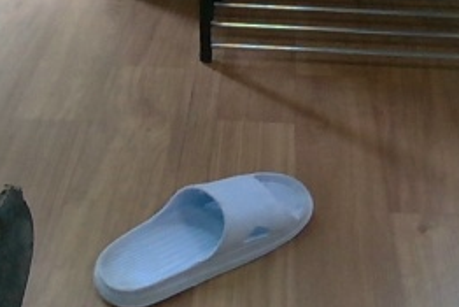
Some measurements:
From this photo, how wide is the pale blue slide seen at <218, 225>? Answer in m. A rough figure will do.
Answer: 0.10 metres
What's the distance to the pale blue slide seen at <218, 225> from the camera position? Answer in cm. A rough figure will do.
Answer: 74 centimetres
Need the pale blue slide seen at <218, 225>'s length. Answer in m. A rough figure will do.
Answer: 0.24 metres
